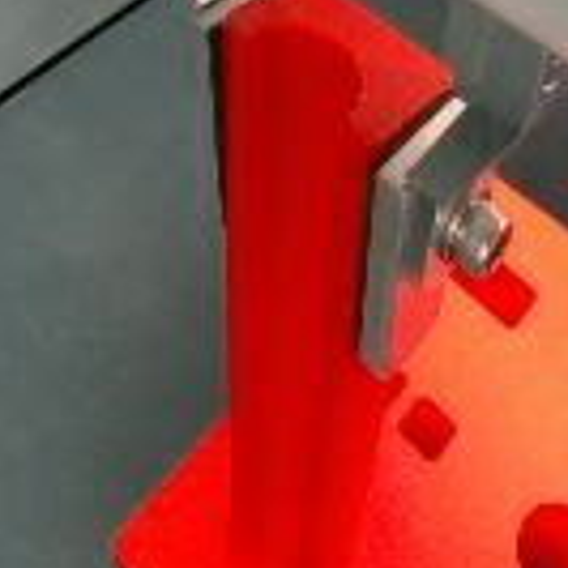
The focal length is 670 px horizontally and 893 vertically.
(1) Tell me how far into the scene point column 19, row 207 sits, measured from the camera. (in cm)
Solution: 38.1 cm or so.
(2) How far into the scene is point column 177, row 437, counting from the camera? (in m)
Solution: That's 0.312 m.
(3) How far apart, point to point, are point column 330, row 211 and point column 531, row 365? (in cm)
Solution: Roughly 18.2 cm.
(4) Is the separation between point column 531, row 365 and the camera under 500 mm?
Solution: Yep.
